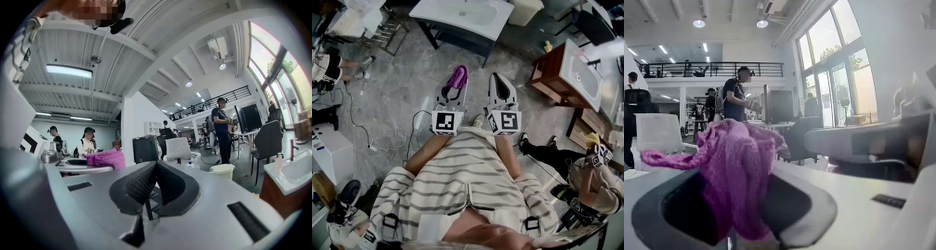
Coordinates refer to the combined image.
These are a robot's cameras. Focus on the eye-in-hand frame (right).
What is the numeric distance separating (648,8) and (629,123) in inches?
244.70

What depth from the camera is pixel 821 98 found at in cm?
558.4

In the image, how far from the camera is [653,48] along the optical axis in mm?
4319

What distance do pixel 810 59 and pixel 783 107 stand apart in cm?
449.9

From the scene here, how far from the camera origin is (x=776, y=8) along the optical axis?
175.94 inches

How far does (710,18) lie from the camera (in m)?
4.968

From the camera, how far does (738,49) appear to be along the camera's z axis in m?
5.972

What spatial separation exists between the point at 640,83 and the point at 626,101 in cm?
328.7

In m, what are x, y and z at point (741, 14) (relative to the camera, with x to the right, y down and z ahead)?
(-1.443, -5.074, 5.083)

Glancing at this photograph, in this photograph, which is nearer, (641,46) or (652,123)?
(652,123)

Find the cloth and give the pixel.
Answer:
(739,166)

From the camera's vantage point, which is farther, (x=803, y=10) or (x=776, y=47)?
(x=776, y=47)

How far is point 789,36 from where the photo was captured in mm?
6095

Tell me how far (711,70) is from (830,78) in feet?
16.833

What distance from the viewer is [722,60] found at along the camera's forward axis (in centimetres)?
584.5

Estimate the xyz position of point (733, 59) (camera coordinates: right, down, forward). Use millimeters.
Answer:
(-2063, -3141, 5967)

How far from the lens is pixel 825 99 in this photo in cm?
541.6

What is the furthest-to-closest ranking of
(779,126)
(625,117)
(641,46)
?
(641,46), (779,126), (625,117)
